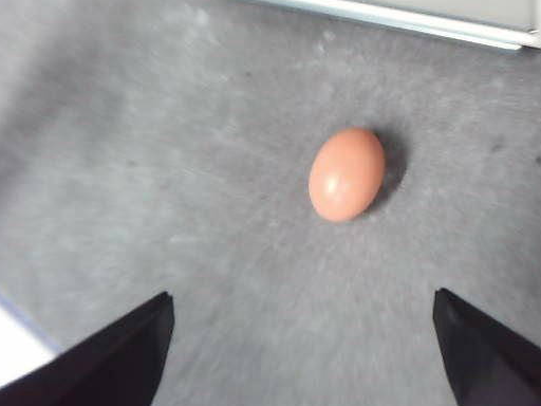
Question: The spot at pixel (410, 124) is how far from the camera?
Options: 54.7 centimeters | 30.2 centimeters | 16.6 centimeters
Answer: 30.2 centimeters

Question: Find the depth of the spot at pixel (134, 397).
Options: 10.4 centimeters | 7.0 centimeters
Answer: 10.4 centimeters

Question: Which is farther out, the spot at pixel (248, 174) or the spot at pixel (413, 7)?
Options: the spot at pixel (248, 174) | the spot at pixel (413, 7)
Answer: the spot at pixel (248, 174)

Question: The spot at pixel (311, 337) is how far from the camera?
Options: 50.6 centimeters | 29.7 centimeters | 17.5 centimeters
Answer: 29.7 centimeters

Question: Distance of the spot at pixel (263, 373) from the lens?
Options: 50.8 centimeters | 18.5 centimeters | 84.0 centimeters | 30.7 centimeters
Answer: 30.7 centimeters

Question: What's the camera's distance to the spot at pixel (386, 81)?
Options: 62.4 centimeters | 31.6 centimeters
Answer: 31.6 centimeters

